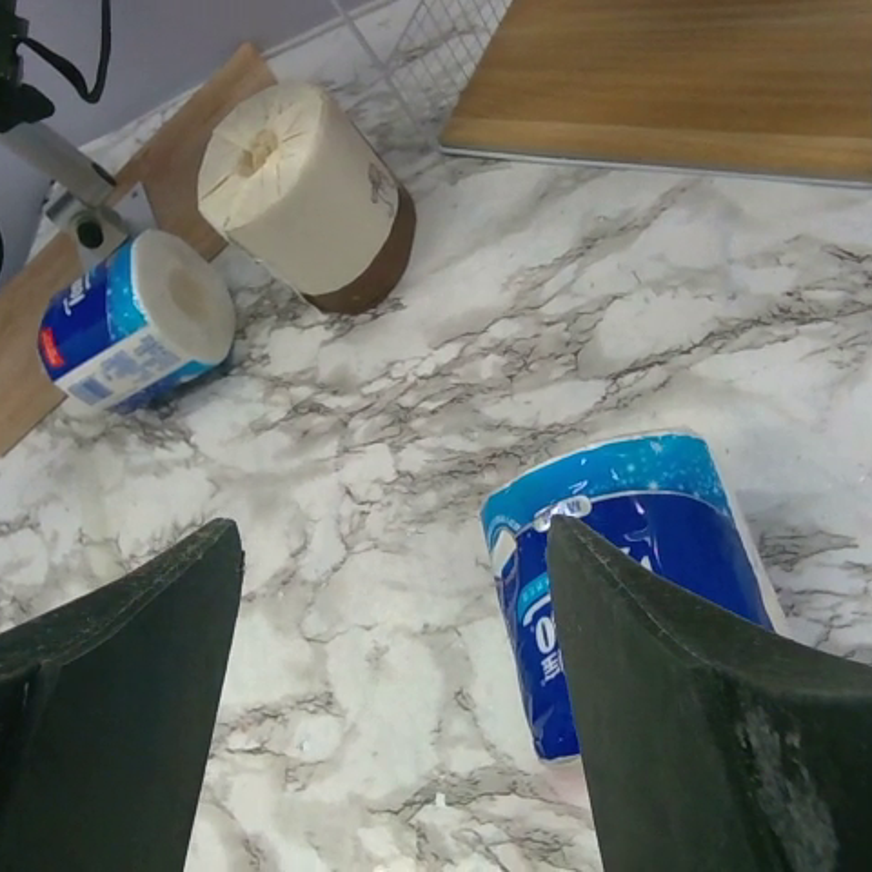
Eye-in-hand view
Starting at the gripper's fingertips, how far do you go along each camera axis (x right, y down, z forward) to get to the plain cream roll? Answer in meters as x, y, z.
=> (-0.068, -0.169, 0.277)
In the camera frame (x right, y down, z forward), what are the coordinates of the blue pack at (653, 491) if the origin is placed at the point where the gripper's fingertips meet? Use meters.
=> (0.093, 0.000, 0.117)
